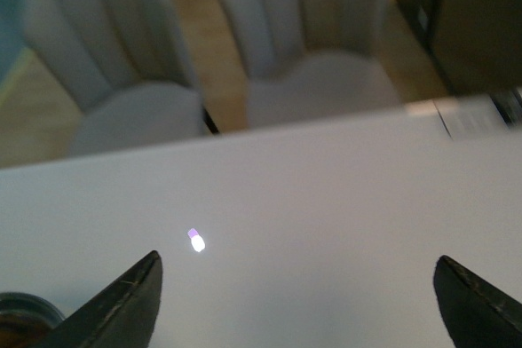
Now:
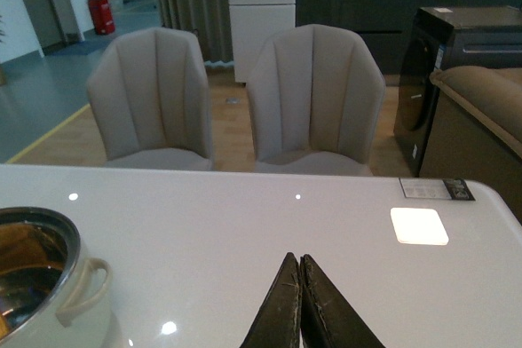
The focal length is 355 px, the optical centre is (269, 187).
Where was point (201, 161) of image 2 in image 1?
[187, 93]
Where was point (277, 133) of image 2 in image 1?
[267, 45]
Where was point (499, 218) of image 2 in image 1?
out of view
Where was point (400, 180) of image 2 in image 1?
[439, 110]
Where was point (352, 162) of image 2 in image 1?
[360, 60]
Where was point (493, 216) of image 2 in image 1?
out of view
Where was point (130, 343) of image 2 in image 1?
out of view
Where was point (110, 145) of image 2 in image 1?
[78, 98]
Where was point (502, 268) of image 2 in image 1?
out of view
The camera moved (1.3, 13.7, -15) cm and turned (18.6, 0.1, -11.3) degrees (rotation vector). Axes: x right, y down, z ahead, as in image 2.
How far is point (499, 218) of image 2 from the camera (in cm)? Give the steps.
Match in image 1: out of view, so can't triangulate
Estimated depth ≈ 66.0 cm
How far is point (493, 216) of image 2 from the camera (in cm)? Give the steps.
Match in image 1: out of view, so can't triangulate
Estimated depth ≈ 66.8 cm
